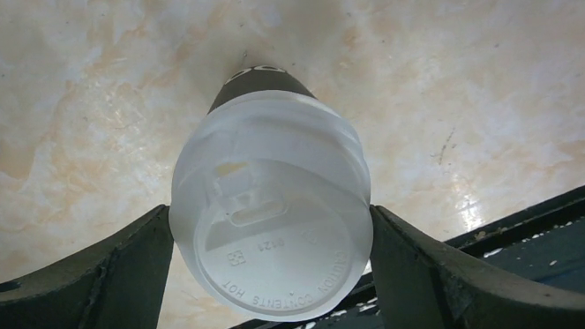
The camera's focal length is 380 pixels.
finger-to-lid @ (271, 210) gap:
1.7 centimetres.
